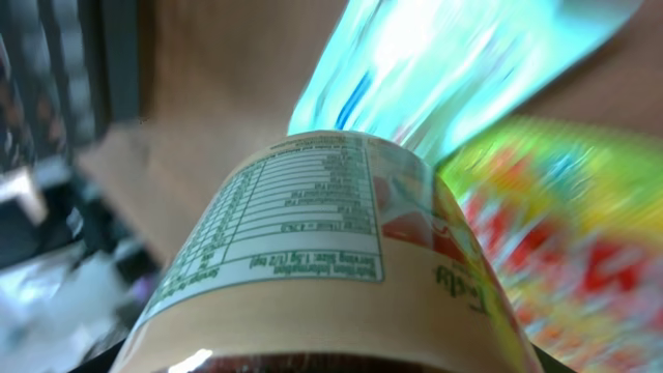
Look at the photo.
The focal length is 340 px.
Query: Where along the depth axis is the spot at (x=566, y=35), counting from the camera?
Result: 9.9 centimetres.
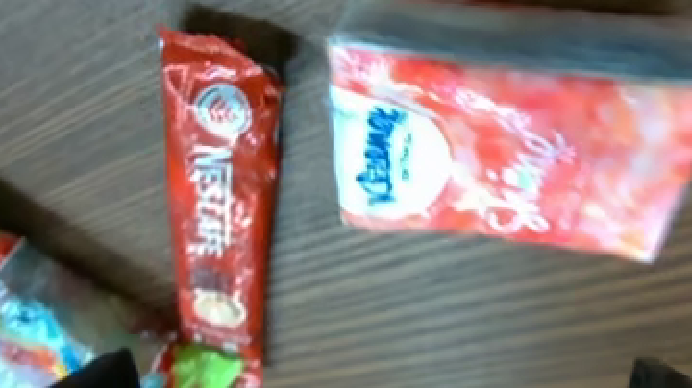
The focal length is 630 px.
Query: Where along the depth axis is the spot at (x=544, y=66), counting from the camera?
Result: 11.2 centimetres.
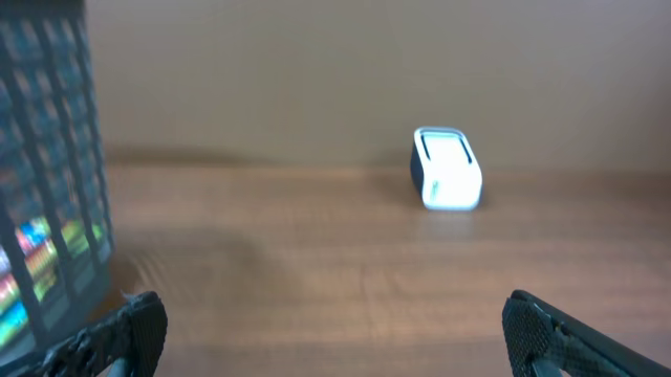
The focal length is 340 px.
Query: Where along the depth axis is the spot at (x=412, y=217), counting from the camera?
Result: 49.8 centimetres.
